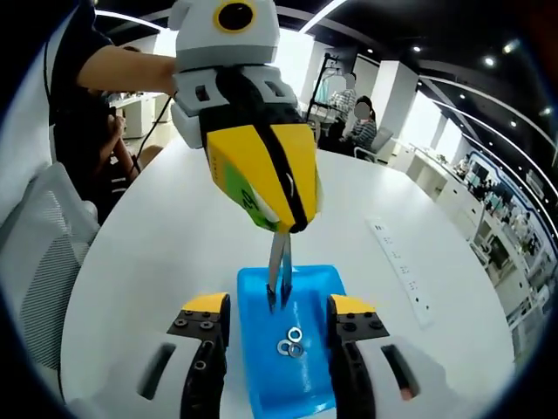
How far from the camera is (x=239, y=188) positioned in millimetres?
69

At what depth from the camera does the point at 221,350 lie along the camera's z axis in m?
0.061

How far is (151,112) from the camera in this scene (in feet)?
8.098

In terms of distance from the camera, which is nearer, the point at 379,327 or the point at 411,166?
the point at 379,327

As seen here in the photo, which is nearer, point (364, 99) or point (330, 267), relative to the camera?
point (330, 267)

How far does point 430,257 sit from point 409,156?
2722 millimetres

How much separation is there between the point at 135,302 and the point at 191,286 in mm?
85

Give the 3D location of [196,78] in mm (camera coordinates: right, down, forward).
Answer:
(-53, -86, 85)

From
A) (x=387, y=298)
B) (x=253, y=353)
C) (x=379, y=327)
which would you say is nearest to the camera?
(x=379, y=327)

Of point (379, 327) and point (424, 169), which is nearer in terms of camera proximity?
point (379, 327)

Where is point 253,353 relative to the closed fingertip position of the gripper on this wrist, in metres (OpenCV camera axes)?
(-0.033, 0.093, 0.033)

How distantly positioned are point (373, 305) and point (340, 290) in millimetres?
98

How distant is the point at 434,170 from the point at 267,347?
333.9cm

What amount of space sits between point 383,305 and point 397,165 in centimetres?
311.2

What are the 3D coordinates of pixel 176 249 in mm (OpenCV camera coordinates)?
(-156, 54, 244)

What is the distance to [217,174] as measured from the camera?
7.7cm

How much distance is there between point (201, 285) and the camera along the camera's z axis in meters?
0.212

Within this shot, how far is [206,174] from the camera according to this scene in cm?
42.0

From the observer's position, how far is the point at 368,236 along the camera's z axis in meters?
0.363

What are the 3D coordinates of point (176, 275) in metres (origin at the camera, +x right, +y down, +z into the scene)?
(-0.141, 0.084, 0.212)

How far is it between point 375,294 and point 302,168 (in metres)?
0.277

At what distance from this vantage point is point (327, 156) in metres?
0.697

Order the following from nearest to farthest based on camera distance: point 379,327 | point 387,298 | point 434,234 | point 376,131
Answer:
point 379,327 → point 387,298 → point 434,234 → point 376,131

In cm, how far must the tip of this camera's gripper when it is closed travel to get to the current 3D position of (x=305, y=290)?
12.0

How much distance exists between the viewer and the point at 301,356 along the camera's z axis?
165 mm

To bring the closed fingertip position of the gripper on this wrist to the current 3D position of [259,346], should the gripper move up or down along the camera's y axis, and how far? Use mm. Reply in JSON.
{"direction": "down", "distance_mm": 87}

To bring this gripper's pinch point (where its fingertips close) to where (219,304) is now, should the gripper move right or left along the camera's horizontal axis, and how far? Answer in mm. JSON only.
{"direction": "left", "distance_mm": 37}
